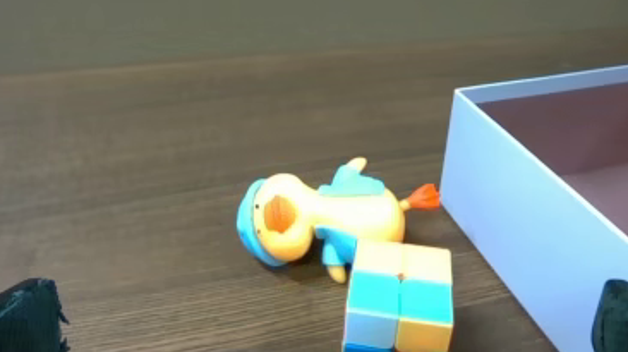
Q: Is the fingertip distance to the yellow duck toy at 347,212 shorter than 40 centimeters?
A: yes
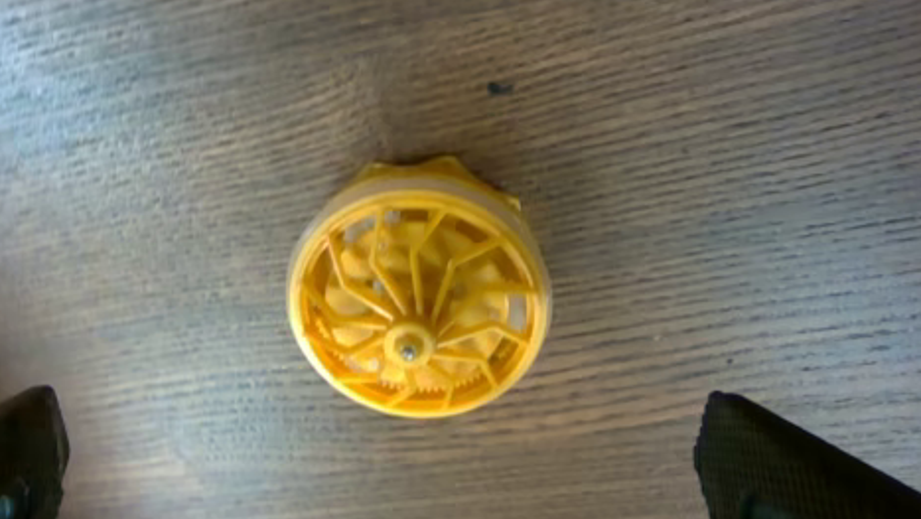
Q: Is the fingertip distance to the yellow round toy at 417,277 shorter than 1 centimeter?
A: no
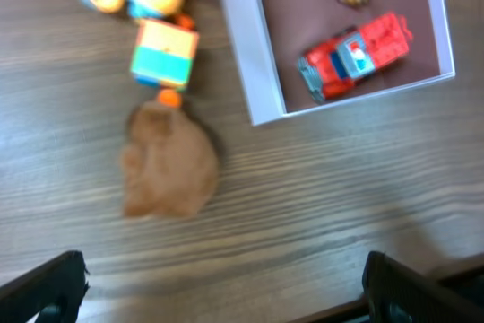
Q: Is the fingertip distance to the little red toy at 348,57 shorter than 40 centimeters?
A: yes
